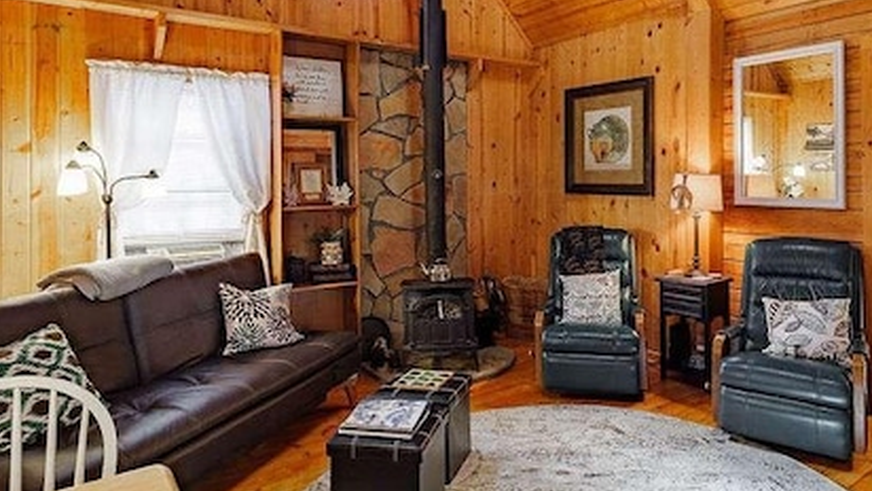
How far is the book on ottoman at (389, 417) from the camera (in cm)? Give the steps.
Endpoints: (337, 430), (429, 401)
Actual size ≈ 39.2 cm
Size in the image = √((429 − 337)² + (430 − 401)²) = 96 px
Focal length ≈ 620 px
Depth = focal length × actual size / size in the image = 620 × 39.2 / 96 = 253.2 cm
